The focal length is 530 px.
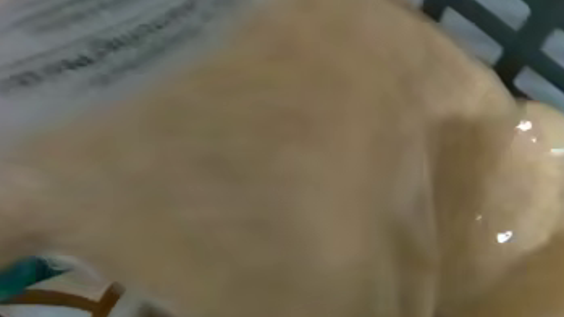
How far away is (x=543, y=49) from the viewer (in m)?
0.167

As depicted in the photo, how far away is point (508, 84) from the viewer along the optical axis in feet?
0.625

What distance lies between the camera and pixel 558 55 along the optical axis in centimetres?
16.5

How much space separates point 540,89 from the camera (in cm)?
18.0
